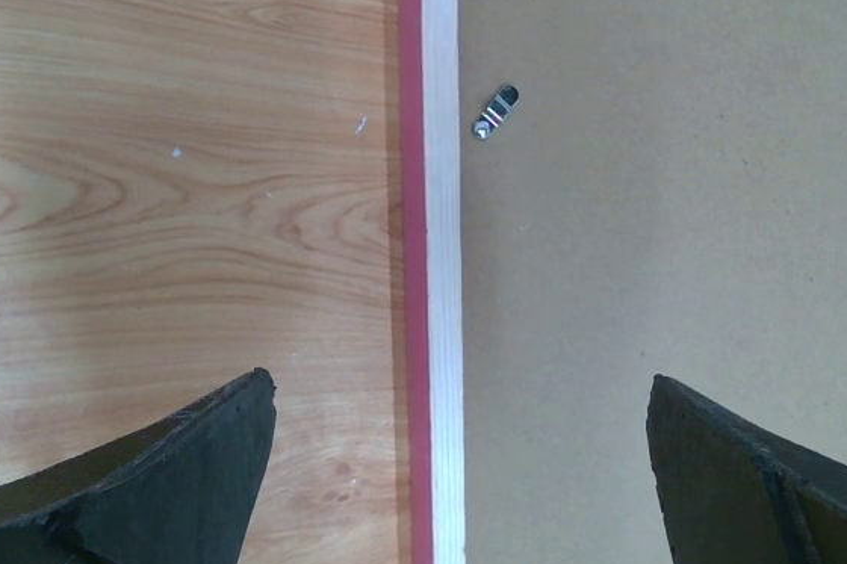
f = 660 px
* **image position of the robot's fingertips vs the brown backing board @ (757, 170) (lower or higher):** Lower
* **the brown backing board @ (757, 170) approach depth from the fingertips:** 19 cm
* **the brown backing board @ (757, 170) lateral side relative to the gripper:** Right
